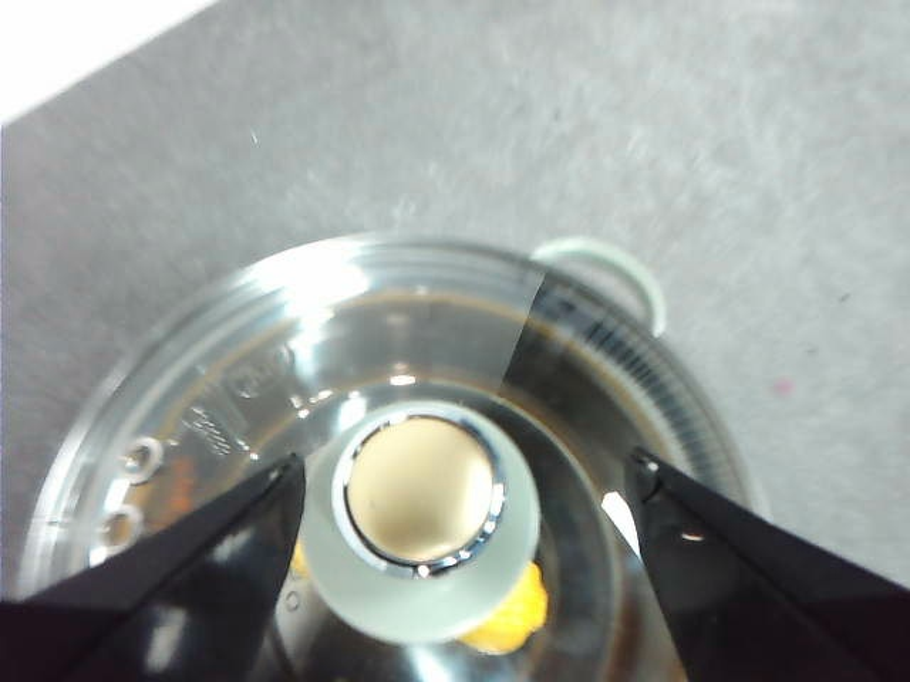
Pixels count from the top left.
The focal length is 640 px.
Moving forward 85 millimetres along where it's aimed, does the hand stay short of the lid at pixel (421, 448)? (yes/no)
no
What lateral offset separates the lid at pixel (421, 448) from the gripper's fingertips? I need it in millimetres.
12 millimetres left
